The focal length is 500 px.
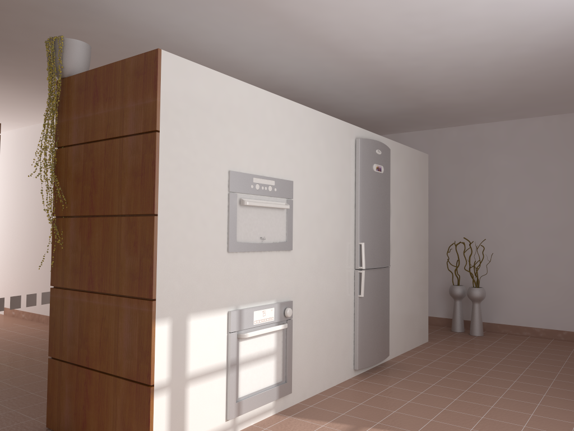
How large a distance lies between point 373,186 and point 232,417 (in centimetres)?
218

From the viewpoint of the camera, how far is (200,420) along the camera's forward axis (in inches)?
101

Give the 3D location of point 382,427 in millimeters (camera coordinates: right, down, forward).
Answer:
(557, 1233, 2897)

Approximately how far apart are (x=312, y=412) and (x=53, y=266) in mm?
1791

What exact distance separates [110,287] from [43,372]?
197 centimetres

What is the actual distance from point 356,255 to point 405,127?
291 centimetres

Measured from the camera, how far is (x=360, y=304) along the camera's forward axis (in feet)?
13.0

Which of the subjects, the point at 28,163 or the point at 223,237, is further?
the point at 28,163

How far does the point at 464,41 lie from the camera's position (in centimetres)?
353

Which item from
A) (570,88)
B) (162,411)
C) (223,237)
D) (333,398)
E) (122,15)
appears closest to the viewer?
(162,411)

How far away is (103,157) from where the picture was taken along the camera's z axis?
2.60 m

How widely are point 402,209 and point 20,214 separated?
195 inches

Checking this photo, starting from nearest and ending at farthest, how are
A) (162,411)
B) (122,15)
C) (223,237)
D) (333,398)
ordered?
(162,411) → (223,237) → (122,15) → (333,398)

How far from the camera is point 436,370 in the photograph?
4139 mm

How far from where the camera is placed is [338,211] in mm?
3772

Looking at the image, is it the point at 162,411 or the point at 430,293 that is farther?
the point at 430,293

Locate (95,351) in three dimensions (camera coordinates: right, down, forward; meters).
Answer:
(-0.99, 0.70, 2.58)

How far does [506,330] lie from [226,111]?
4.61m

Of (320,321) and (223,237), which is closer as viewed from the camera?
(223,237)

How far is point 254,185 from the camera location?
2.94 metres

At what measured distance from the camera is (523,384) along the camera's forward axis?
3785 millimetres

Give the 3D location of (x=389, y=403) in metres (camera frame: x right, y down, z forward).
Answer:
(0.68, 1.25, 3.31)

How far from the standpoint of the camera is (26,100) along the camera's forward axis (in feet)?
17.2
